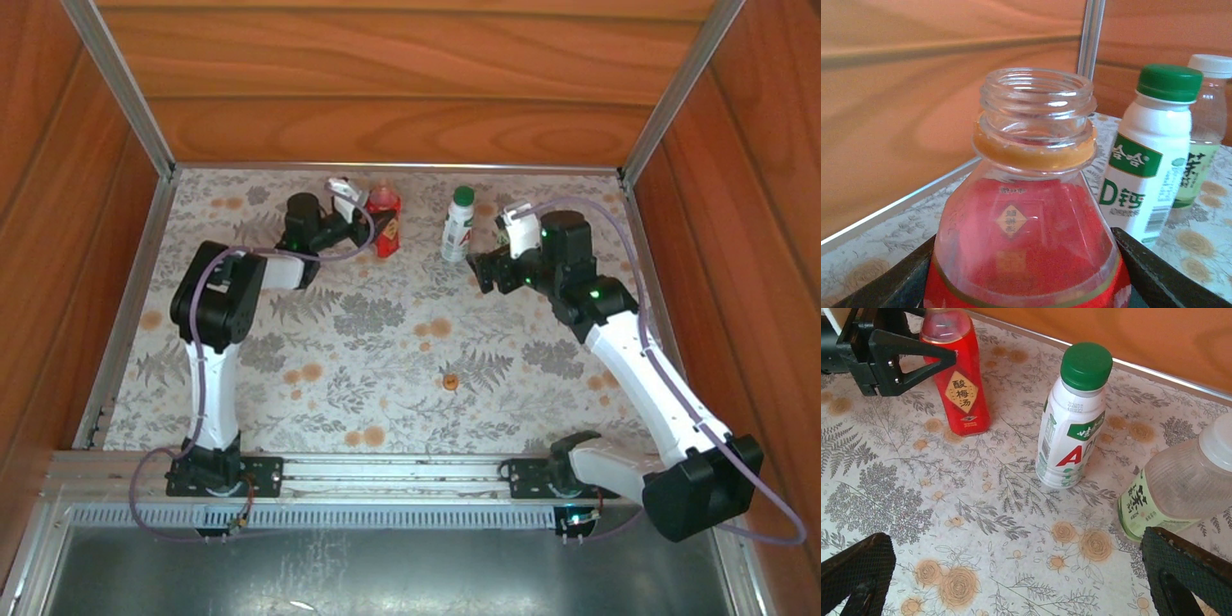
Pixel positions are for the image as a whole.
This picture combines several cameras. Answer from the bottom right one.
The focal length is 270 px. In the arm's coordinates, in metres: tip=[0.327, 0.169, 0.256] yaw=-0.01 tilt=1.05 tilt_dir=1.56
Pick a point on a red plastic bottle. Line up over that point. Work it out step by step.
Red plastic bottle: pixel (959, 389)
Going straight down, the gripper lands at: (1018, 600)
Offset right in the picture ≈ -0.066 m
Offset up in the picture ≈ 0.222 m
Picture right, in the arm's axes = (cos(yaw), sin(yaw)) = (cos(-0.01), sin(-0.01)) = (1.000, -0.010)
Picture up, in the arm's axes = (-sin(yaw), cos(yaw)) = (0.010, 1.000)
Move = offset right * picture right + offset up * picture up = -0.066 * (1.000, -0.010) + 0.222 * (0.010, 1.000) = (-0.064, 0.223) m
Goal = tip + move = (0.327, 0.169) + (-0.064, 0.223) = (0.263, 0.392) m
Length of the move = sqrt((-0.064)^2 + 0.223^2) = 0.232 m
Lined up before moving (within 0.02 m)? 0.232 >= 0.02, so no
